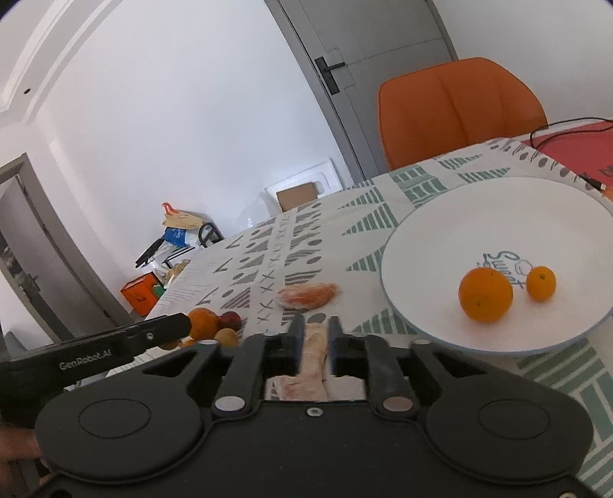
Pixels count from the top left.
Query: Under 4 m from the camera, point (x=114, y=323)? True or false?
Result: true
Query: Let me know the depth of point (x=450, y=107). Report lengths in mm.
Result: about 625 mm
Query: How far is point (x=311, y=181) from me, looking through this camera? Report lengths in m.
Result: about 1.699 m
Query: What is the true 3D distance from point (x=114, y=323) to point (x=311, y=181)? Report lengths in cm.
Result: about 238.4 cm
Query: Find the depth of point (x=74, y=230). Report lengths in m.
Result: about 1.899 m
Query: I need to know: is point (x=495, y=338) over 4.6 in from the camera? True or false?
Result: true
